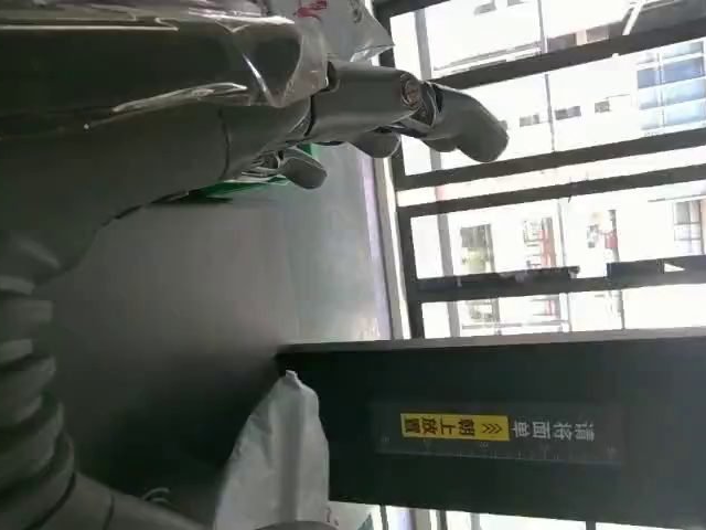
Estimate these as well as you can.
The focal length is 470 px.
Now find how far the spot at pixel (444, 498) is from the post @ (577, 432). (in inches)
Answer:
5.1 inches
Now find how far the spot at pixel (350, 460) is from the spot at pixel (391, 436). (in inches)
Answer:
2.0 inches
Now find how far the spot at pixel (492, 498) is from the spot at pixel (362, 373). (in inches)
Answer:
5.9 inches
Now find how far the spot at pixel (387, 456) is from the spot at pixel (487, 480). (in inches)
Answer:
3.4 inches
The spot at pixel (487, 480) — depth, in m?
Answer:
0.377 meters
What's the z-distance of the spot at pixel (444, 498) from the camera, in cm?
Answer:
39.5 centimeters
